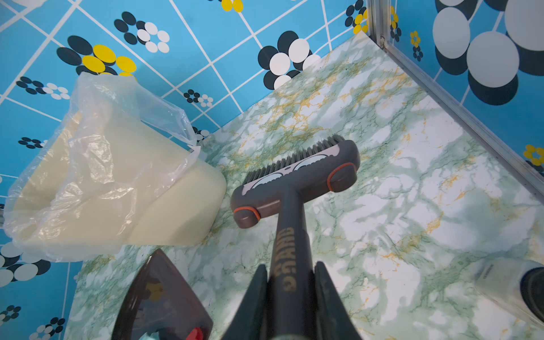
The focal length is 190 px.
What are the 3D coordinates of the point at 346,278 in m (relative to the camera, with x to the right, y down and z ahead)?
(0.093, 0.169, 0.301)

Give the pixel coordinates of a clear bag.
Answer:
(112, 189)

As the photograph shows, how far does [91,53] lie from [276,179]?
19.03 inches

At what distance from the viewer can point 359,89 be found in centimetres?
42.6

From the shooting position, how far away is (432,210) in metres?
0.287

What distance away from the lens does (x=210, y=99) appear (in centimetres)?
51.8

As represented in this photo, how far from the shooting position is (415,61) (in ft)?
1.450

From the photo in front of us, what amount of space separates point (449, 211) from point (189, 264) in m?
0.519

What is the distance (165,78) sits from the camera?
0.449 meters

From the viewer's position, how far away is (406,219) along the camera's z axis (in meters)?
0.296

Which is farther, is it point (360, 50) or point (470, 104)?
point (360, 50)

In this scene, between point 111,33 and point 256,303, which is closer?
point 256,303

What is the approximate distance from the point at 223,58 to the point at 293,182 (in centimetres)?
41.4

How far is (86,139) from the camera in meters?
0.233

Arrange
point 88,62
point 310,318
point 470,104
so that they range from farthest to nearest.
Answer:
point 88,62 > point 470,104 > point 310,318

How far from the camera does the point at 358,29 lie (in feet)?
1.603

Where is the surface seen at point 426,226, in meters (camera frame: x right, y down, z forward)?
(0.205, 0.087, 0.282)

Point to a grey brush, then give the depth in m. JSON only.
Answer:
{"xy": [296, 176], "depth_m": 0.168}

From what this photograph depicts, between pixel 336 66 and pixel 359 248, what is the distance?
398mm
